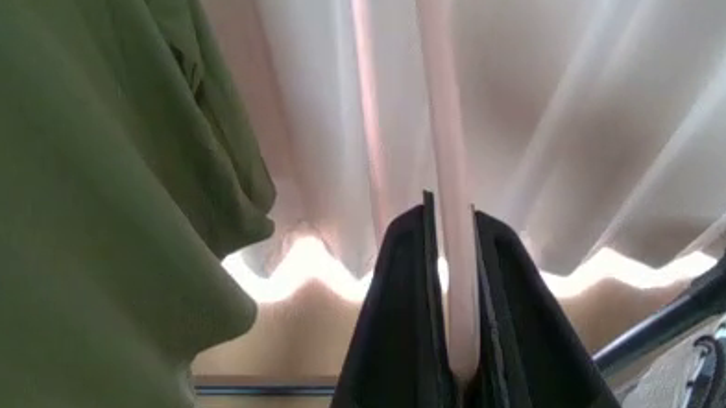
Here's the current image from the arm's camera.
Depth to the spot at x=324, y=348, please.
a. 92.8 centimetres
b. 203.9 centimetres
a
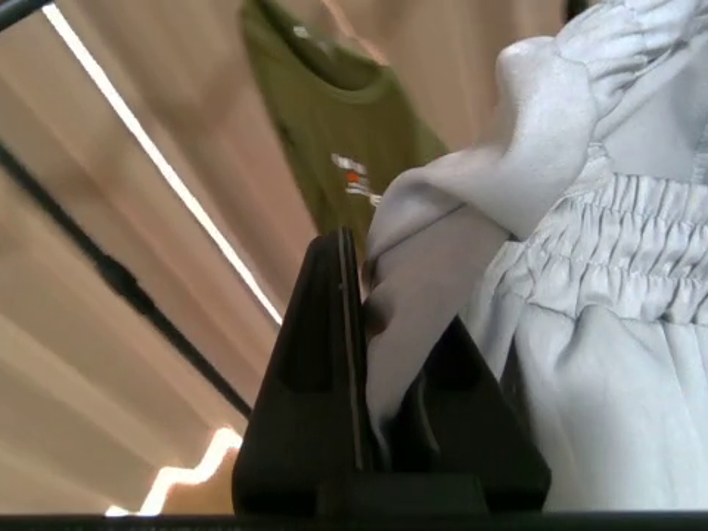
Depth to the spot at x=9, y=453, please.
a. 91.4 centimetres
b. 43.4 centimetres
a
